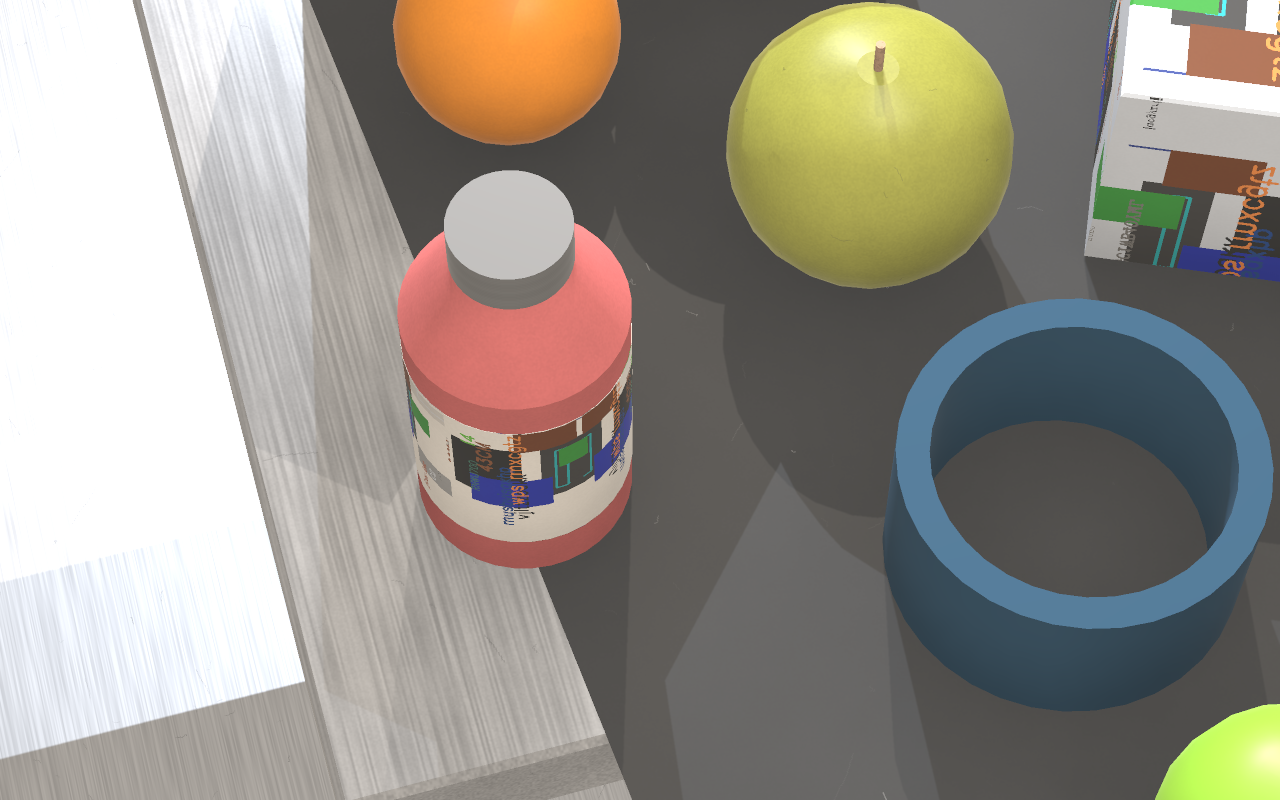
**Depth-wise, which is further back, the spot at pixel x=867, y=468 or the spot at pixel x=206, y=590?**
spot at pixel x=206, y=590

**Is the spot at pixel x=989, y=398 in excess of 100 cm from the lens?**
no

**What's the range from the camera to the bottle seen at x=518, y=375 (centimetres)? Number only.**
72.9

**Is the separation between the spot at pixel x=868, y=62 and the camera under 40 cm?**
no

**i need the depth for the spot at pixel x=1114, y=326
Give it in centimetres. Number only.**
78.6

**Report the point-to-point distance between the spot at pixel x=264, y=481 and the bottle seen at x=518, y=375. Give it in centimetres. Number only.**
11.7

